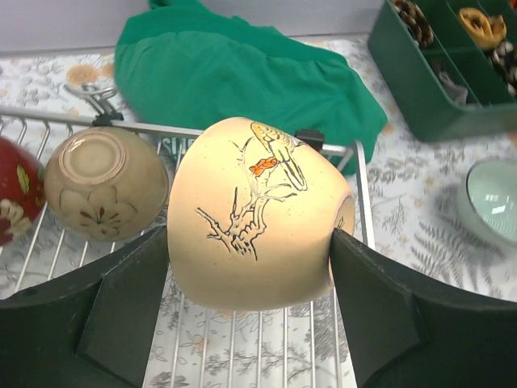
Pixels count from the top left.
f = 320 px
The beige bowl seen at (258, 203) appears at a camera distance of 13.3 centimetres.
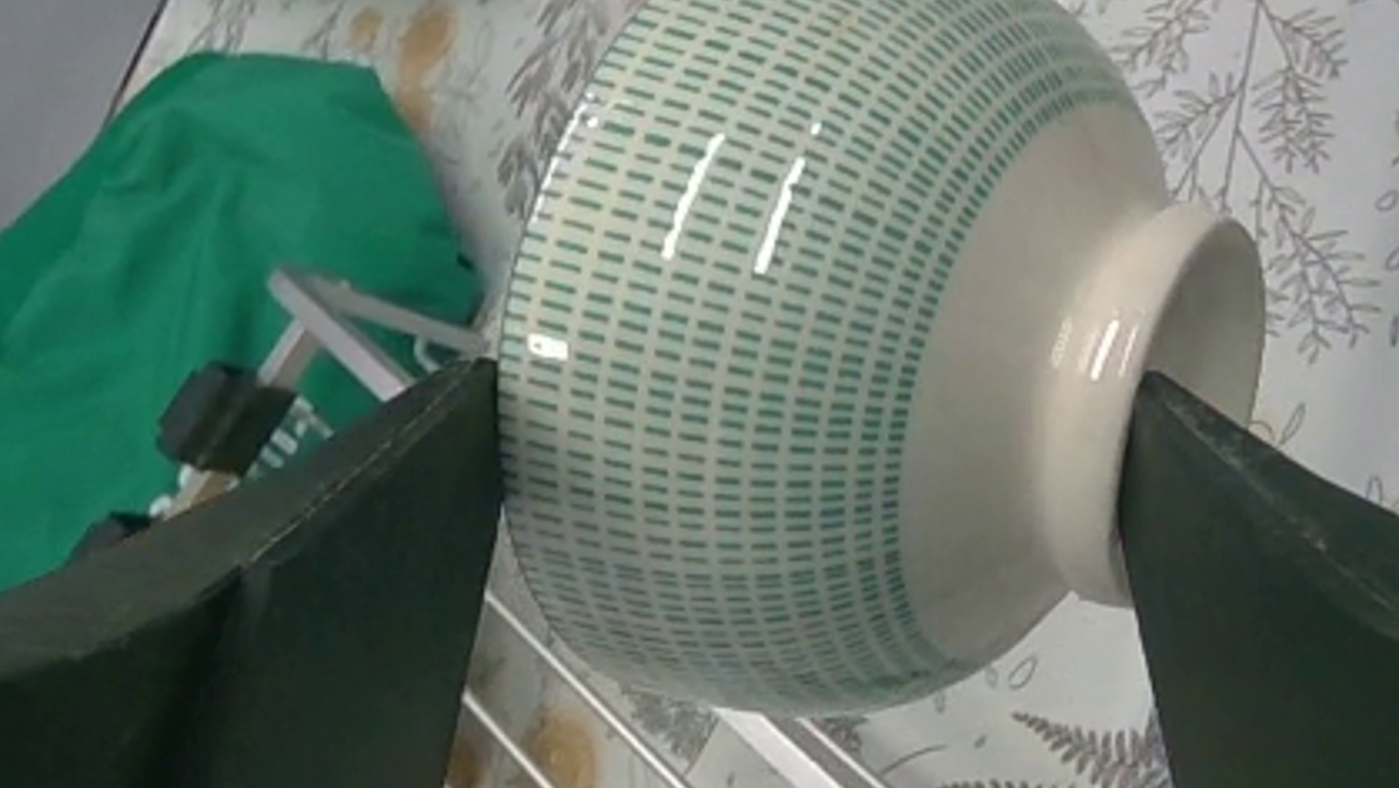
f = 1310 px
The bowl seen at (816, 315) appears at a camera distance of 13.2 centimetres.
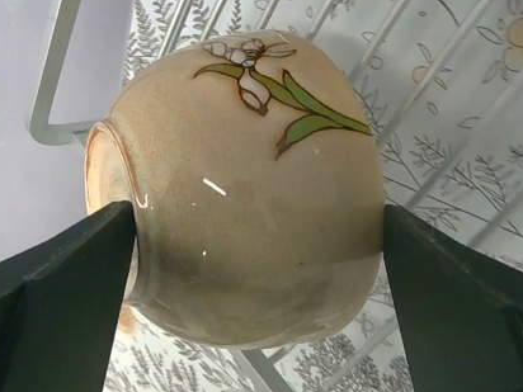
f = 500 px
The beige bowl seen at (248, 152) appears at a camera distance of 13.4 centimetres.
